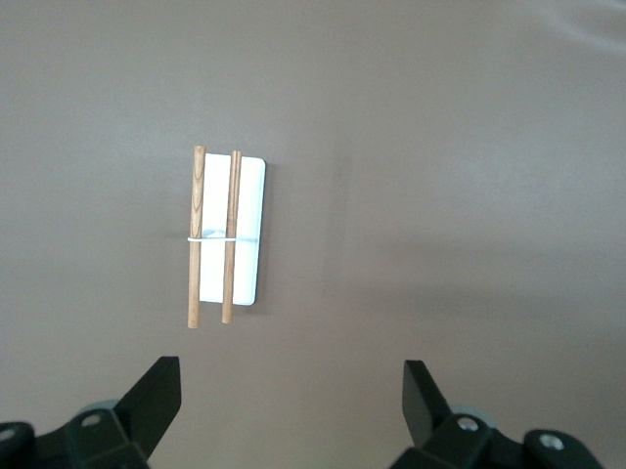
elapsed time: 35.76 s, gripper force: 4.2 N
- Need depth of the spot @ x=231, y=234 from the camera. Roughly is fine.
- 52 centimeters
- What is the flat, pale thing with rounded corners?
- It looks like a thin white panel or card, though its exact use isn't clear.
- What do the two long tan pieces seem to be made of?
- They seem to be made of wood.
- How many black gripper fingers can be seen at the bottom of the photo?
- Two.
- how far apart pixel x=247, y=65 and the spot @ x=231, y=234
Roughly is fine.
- 28 centimeters
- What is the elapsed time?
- The elapsed time is 35.76 s.
